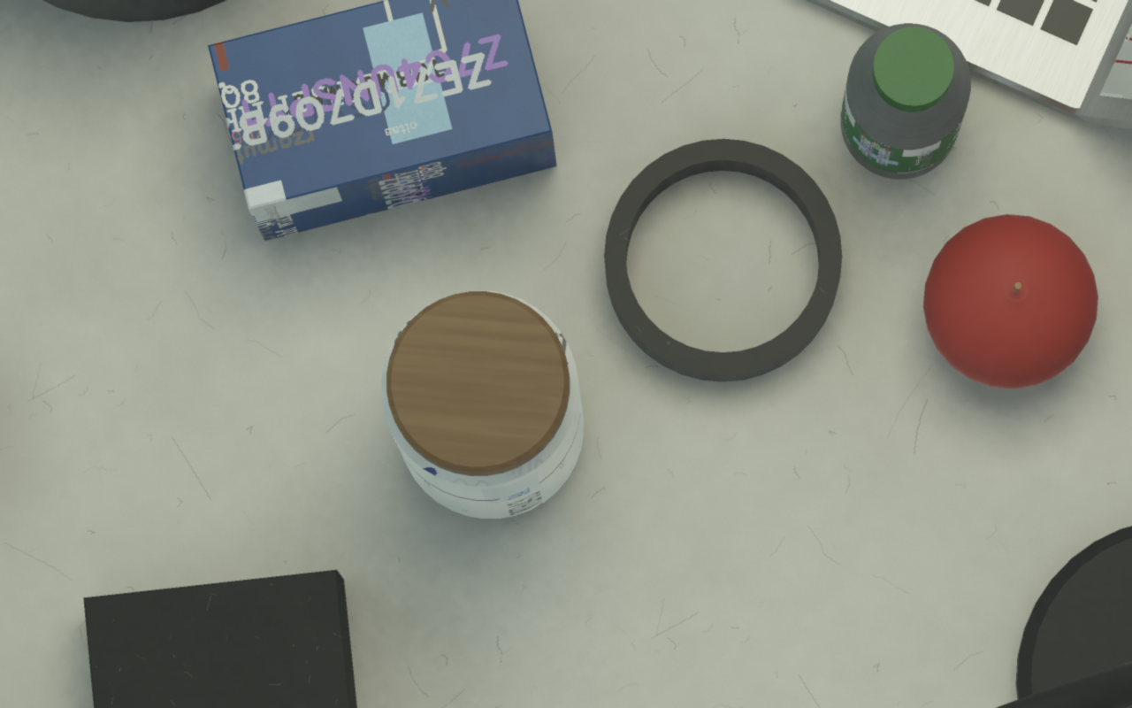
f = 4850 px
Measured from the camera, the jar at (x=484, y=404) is 5.8 feet away.
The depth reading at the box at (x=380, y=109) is 6.1 feet.
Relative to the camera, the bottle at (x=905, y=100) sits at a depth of 6.0 feet.
